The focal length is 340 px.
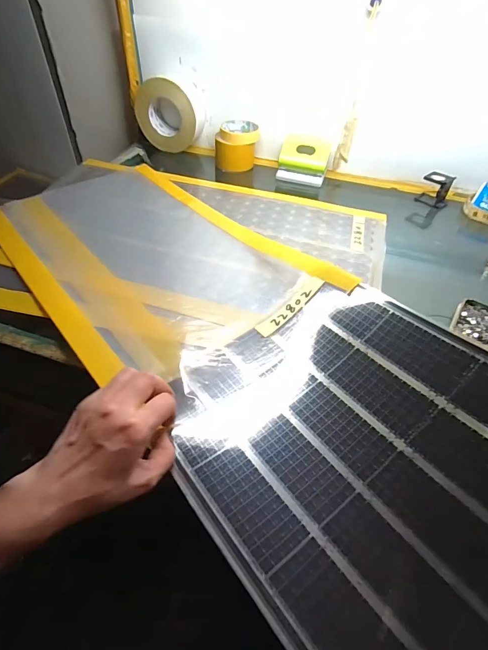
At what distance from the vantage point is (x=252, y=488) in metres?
0.296

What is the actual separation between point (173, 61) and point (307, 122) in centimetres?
32.4

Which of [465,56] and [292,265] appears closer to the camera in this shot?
[292,265]

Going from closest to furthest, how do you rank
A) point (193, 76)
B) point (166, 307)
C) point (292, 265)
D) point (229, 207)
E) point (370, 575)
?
point (370, 575) < point (166, 307) < point (292, 265) < point (229, 207) < point (193, 76)

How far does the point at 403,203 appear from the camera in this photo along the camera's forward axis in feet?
2.493

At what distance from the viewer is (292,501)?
0.291 meters

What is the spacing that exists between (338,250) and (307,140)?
0.974 ft

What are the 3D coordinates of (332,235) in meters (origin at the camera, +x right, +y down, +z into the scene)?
(0.154, -0.155, 0.604)

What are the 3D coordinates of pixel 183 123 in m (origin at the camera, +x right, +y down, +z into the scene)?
(-0.135, -0.444, 0.757)

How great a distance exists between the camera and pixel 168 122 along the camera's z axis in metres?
0.813

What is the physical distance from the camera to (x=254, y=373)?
384 mm

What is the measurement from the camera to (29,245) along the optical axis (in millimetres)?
516

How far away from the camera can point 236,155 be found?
2.488ft

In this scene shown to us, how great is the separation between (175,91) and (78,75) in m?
0.345

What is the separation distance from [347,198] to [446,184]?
0.661ft

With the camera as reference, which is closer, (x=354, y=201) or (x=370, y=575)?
(x=370, y=575)

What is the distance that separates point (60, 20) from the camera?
0.793 m

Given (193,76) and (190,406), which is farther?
(193,76)

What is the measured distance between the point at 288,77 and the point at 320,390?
750 mm

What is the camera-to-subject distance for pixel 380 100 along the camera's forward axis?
2.570ft

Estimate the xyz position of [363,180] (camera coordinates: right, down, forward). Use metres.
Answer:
(0.266, -0.324, 0.783)

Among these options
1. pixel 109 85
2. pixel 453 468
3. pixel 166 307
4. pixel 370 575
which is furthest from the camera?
pixel 109 85

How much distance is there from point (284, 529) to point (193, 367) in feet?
0.582
